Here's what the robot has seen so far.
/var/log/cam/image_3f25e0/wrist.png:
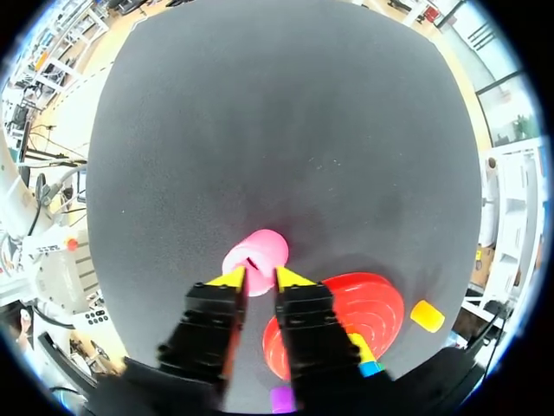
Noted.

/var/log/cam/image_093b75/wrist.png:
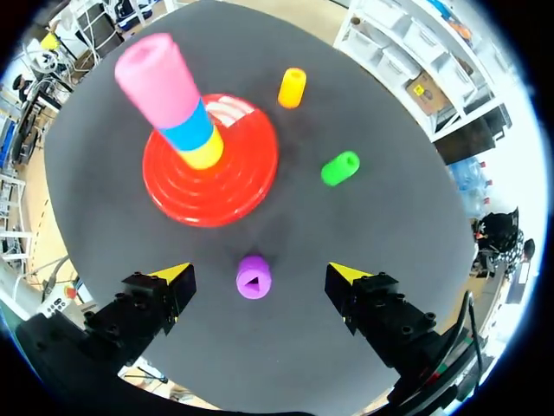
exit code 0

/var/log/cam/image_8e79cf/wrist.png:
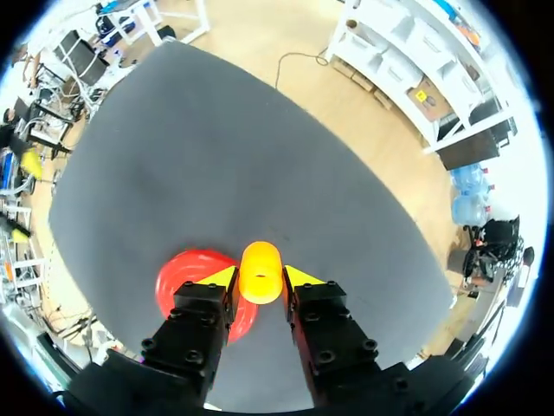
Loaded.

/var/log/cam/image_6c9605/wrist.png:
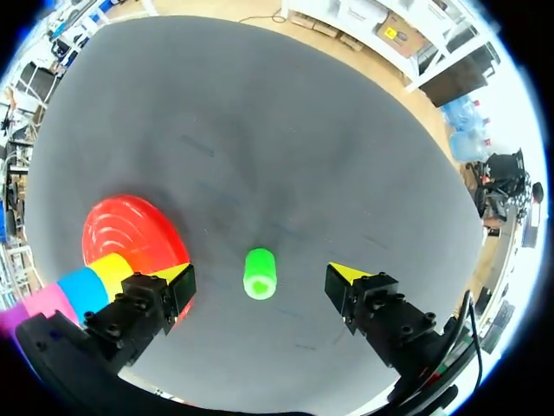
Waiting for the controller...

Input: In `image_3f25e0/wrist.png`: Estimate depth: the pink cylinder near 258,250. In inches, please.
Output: About 4.3 in
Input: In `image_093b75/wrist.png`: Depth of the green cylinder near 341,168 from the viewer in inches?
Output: About 7.0 in
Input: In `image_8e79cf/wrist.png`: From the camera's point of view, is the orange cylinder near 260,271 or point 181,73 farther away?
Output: Point 181,73
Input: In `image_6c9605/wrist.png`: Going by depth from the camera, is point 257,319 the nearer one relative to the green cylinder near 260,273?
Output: Nope
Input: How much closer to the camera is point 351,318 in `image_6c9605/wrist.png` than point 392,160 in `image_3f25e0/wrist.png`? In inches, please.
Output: 3.4 in
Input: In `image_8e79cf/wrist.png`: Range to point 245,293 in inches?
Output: About 3.8 in
